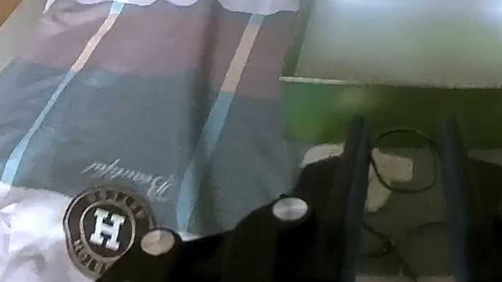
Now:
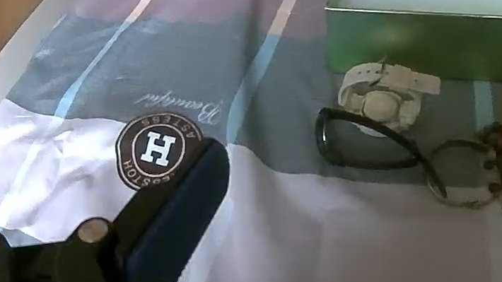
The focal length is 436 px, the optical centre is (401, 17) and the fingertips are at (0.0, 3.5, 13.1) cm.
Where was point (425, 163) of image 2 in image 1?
[398, 254]
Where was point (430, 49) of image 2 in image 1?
[400, 112]
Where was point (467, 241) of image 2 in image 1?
out of view
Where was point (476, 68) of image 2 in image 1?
[451, 133]
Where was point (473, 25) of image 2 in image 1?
[448, 92]
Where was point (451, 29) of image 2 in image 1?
[423, 94]
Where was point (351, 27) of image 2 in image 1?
[311, 91]
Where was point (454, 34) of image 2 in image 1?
[427, 99]
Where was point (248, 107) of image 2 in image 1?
[200, 182]
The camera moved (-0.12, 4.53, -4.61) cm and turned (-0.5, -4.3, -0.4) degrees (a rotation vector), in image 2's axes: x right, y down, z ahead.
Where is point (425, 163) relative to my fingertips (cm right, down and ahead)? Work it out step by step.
Match in image 1: (398, 254)
Lens distortion: too large to triangulate
Estimated depth ~ 30.0 cm
Right of the camera ~ 1.7 cm
Down from the camera ~ 10.5 cm
From the fingertips = (right, down, depth) - fingertips = (1.7, 10.5, 30.0) - (0.0, 3.5, 13.1) = (1.7, 7.0, 16.9) cm
Between the fingers? no
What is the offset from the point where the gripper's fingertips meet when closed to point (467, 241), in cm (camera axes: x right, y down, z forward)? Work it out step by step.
Match in image 1: out of view, so can't triangulate
Estimated depth ~ 26.1 cm
Right of the camera ~ 4.4 cm
Down from the camera ~ 15.0 cm
From the fingertips = (right, down, depth) - fingertips = (4.4, 15.0, 26.1) - (0.0, 3.5, 13.1) = (4.4, 11.5, 13.0) cm
Between the fingers? no
